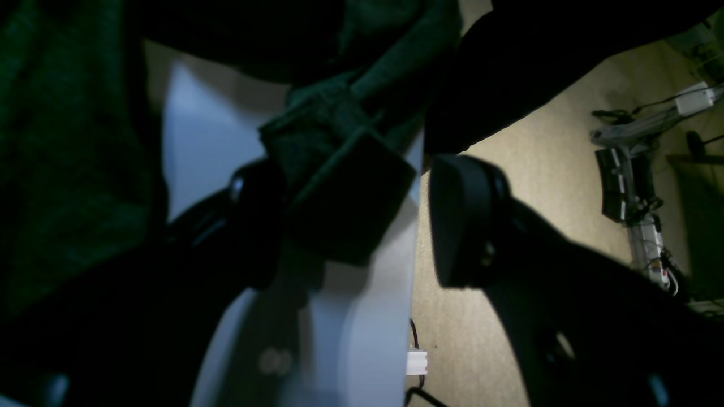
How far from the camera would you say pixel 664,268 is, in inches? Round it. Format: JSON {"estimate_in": 57}
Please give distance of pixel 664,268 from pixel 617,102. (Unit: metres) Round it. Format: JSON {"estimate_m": 0.98}
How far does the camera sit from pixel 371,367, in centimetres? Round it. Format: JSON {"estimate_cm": 12}
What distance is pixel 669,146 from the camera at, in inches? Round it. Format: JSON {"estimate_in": 70}
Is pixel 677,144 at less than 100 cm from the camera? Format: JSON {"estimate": false}
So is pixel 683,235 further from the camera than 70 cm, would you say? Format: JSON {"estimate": true}
